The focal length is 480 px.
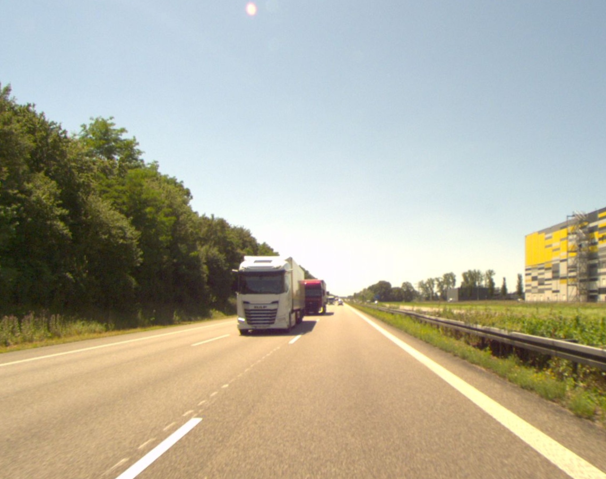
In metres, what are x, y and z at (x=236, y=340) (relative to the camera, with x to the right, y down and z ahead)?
(-2.84, 4.49, 21.05)

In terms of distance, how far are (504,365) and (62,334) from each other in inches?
931

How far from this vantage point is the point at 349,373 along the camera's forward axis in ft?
34.0

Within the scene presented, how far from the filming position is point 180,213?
51.7 metres

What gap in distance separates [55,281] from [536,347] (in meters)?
29.3

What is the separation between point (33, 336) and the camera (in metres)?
23.7

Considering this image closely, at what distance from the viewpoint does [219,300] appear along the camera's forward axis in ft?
217

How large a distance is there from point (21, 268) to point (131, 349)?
14.0 meters

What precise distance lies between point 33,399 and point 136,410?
2.65 meters

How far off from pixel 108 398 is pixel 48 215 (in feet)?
81.1

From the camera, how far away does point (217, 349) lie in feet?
56.3

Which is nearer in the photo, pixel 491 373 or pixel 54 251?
pixel 491 373

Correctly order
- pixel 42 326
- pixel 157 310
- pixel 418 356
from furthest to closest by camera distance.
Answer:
pixel 157 310 → pixel 42 326 → pixel 418 356

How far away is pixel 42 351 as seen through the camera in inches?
755

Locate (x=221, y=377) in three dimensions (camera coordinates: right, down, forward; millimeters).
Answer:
(-1796, 3126, 10710)

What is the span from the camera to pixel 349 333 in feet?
73.6

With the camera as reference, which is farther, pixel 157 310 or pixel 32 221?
pixel 157 310

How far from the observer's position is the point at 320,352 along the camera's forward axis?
48.9ft

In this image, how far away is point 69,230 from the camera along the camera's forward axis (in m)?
33.8

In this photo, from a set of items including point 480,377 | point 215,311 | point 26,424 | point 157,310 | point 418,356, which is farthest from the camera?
point 215,311

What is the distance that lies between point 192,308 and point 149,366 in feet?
137

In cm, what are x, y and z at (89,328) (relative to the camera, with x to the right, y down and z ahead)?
(-1240, 539, 2897)

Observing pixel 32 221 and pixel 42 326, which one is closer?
pixel 42 326
